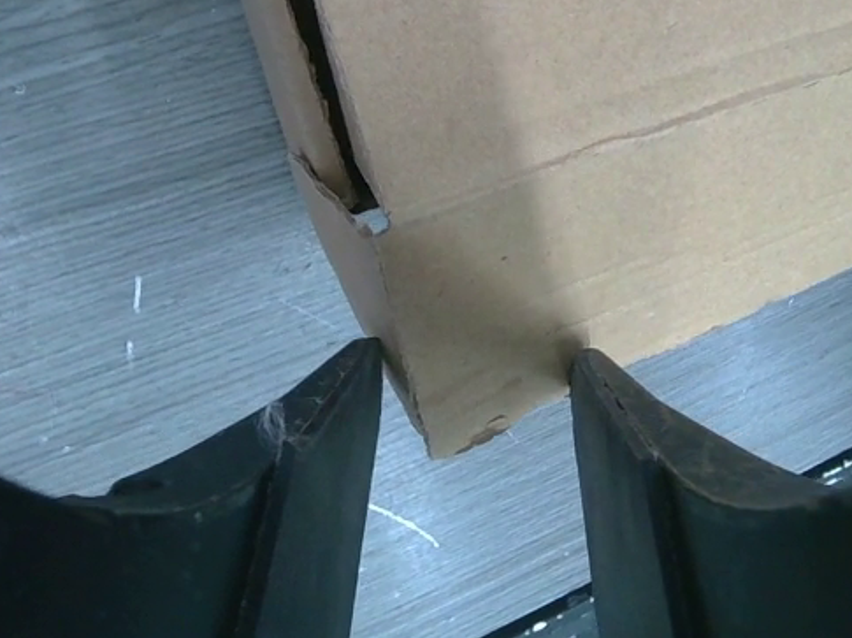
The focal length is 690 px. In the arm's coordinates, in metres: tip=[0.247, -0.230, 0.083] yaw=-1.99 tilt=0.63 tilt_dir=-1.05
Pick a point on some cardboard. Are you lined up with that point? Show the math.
Cardboard: at (657, 87)
Spot straight below the gripper: (470, 348)
Offset right in the image: about 0.028 m
Offset up in the image: about 0.056 m
Image right, in the arm's axes = (cos(yaw), sin(yaw)) = (cos(-1.99), sin(-1.99)) = (-0.407, -0.913)
Image up, in the arm's axes = (-sin(yaw), cos(yaw)) = (0.913, -0.407)
Move = offset right * image right + offset up * image up = 0.028 * (-0.407, -0.913) + 0.056 * (0.913, -0.407) = (0.040, -0.048) m
New position = tip + move = (0.247, -0.230) + (0.040, -0.048) = (0.287, -0.278) m
Length of the move = sqrt(0.040^2 + (-0.048)^2) = 0.062 m
Lined up (within 0.02 m)? 0.062 >= 0.02, so no
